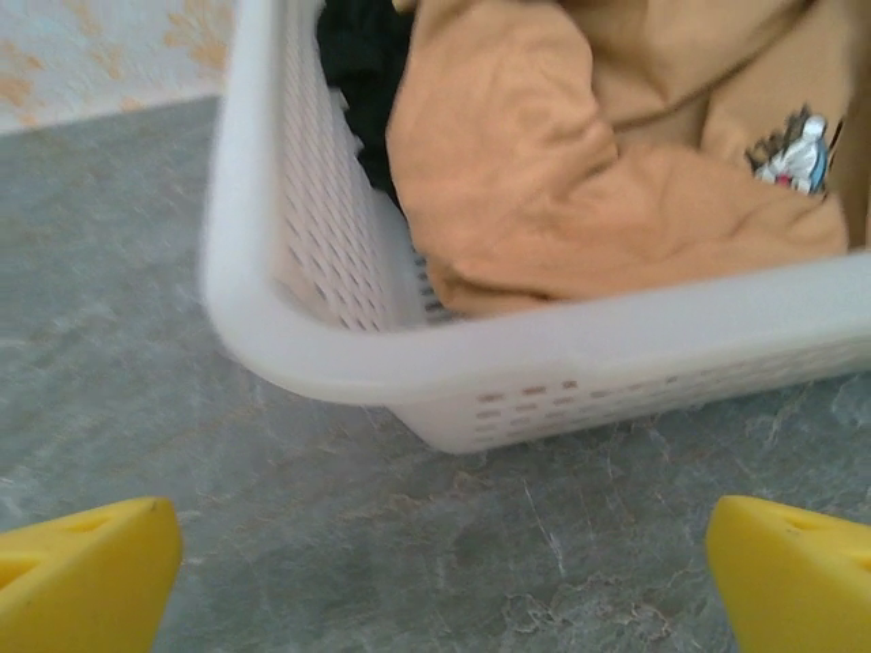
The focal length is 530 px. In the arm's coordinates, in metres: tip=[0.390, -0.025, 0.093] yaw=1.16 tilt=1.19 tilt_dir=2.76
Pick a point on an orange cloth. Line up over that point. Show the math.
Orange cloth: pixel (558, 177)
Going straight down, the gripper lands at: (467, 629)
Gap right in the image ≈ 0.040 m
Gap up in the image ≈ 0.130 m
Image right, in the arm's axes = (cos(yaw), sin(yaw)) = (cos(1.16), sin(1.16)) = (0.399, 0.917)
Image up, in the arm's axes = (-sin(yaw), cos(yaw)) = (-0.917, 0.399)
Move = gap right × image right + gap up × image up = 0.040 × (0.399, 0.917) + 0.130 × (-0.917, 0.399) = (-0.103, 0.089) m
Goal = tip + move = (0.390, -0.025) + (-0.103, 0.089) = (0.287, 0.064) m
Length of the move = √((-0.103)² + 0.089²) = 0.136 m
Lined up to begin with (within 0.02 m)? 0.136 ≥ 0.02, so no
